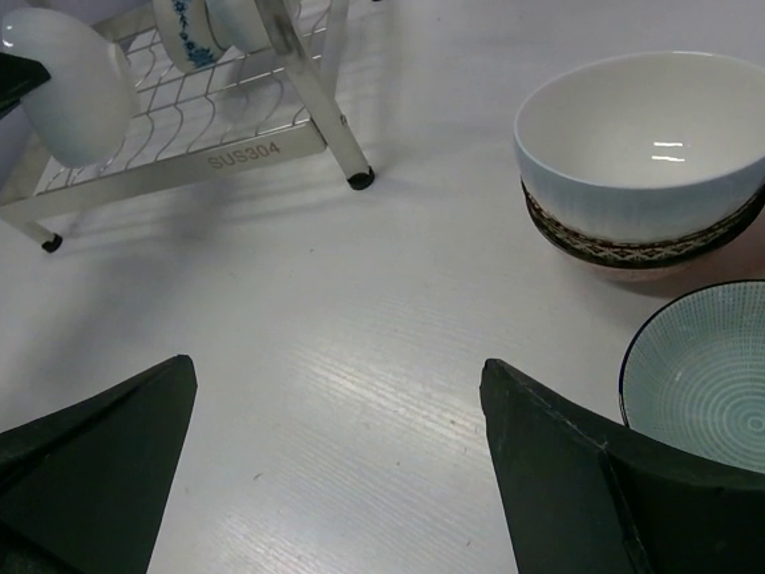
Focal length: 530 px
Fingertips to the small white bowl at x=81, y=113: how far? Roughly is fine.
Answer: Estimated at 34 cm.
